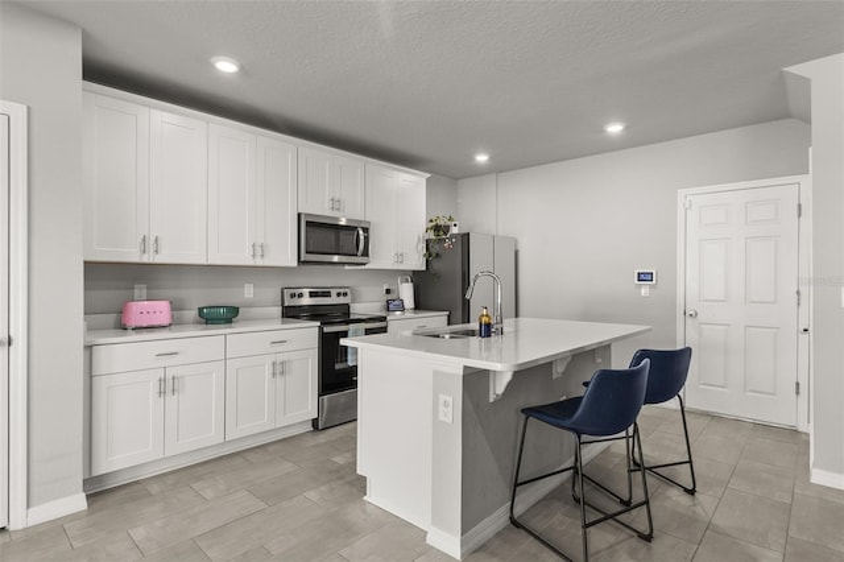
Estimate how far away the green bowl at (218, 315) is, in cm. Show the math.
Edge pixels: (197, 314), (239, 314)
Real size ≈ 31.4 cm
Apparent size = 239 − 197 = 42 px
Focal length ≈ 460 px
Depth = focal length × real size ÷ apparent size = 460 × 31.4 ÷ 42 = 343.9 cm
